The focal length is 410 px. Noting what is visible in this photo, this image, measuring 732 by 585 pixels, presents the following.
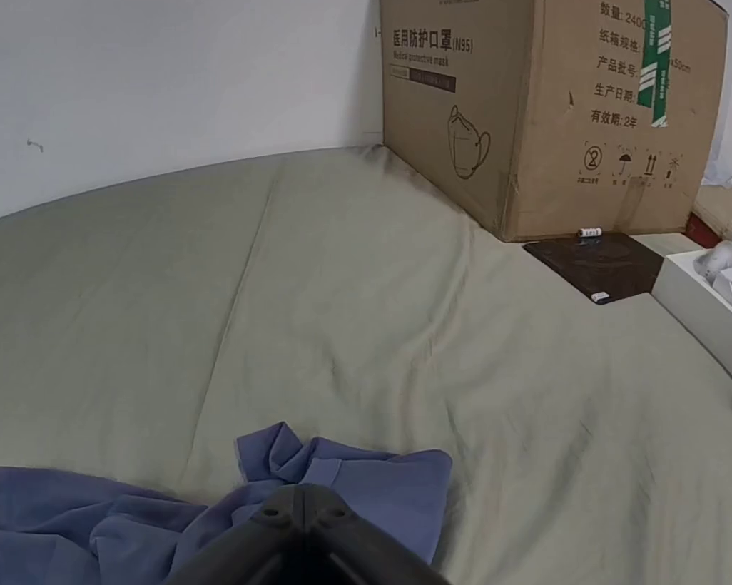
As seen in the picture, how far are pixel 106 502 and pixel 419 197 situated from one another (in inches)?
26.45

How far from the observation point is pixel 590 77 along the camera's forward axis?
48.7 cm

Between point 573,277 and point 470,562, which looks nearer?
point 470,562

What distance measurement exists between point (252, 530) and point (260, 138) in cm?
104.0

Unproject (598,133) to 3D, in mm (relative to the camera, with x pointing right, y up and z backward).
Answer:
(365, 246, -542)

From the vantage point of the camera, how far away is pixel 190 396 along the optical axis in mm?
340

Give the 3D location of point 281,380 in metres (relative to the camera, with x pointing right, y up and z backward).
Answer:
(-0.077, -0.081, -0.361)

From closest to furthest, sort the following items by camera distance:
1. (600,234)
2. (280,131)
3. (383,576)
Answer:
1. (383,576)
2. (600,234)
3. (280,131)

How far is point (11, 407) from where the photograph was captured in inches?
11.85

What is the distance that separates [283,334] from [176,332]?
0.404 ft

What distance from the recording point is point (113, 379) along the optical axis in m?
0.348

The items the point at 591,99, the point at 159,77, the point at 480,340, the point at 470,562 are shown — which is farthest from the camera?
the point at 159,77

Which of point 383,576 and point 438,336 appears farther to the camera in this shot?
point 438,336

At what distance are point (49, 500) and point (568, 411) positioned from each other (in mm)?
460

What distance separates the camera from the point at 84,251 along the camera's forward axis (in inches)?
22.89

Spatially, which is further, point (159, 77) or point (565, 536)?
point (159, 77)

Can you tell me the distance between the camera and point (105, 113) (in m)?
0.804

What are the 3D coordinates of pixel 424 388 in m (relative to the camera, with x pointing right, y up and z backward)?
(0.055, -0.086, -0.360)

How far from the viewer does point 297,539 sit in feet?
0.255

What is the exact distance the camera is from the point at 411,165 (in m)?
0.927

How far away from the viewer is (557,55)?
460 mm

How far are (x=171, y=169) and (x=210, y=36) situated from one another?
0.359 meters

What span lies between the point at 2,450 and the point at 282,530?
0.384 m
